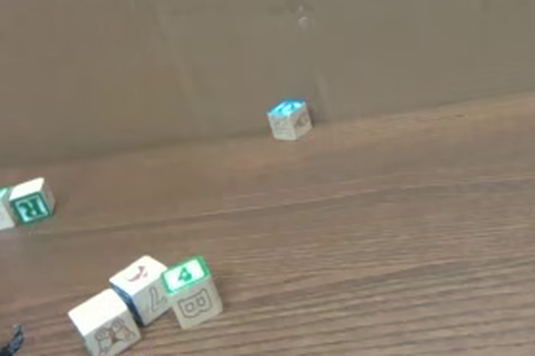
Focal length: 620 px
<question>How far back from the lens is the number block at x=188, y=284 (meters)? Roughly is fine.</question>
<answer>0.40</answer>
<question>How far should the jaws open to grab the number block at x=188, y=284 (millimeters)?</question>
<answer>28</answer>
